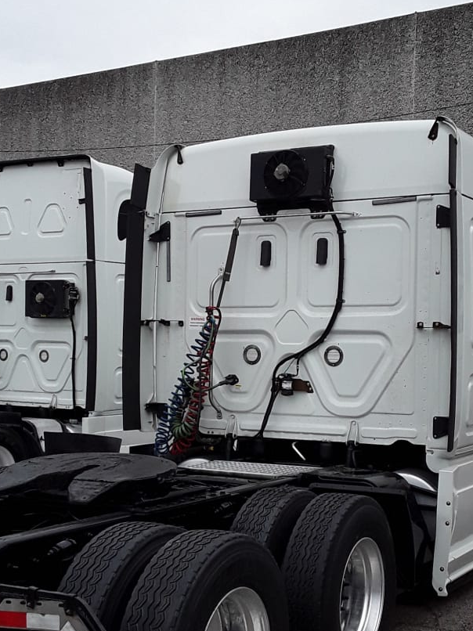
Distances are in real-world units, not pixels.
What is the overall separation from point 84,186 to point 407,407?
412 centimetres

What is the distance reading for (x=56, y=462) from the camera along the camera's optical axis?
4.47 metres

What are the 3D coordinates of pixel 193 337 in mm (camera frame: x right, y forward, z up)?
(-280, 6419, -148)

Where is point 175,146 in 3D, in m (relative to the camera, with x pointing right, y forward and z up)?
(-0.41, 6.64, 1.13)

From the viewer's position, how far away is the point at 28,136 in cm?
2077

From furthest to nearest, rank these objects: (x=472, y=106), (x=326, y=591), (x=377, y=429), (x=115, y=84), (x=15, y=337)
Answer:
(x=115, y=84)
(x=472, y=106)
(x=15, y=337)
(x=377, y=429)
(x=326, y=591)

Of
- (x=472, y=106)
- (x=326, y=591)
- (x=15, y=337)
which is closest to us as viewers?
(x=326, y=591)

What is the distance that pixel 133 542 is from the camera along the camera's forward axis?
3.52m

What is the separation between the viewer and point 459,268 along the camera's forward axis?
18.8 ft

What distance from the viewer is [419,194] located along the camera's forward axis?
5.80 m

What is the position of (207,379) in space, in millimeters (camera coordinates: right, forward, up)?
(-188, 6254, -409)

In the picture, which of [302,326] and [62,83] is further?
[62,83]

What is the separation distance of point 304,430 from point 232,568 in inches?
101

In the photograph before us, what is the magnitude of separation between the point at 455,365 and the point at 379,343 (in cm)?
48

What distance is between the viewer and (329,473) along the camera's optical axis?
543 cm

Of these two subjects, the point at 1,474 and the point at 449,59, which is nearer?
the point at 1,474

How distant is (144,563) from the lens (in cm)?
349

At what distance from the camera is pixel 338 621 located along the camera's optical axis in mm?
4355

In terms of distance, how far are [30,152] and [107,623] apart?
18491 mm

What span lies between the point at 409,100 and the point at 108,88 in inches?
243

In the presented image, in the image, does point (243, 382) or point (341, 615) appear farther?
point (243, 382)

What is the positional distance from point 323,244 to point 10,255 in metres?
4.06

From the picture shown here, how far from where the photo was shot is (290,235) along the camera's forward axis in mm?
6182
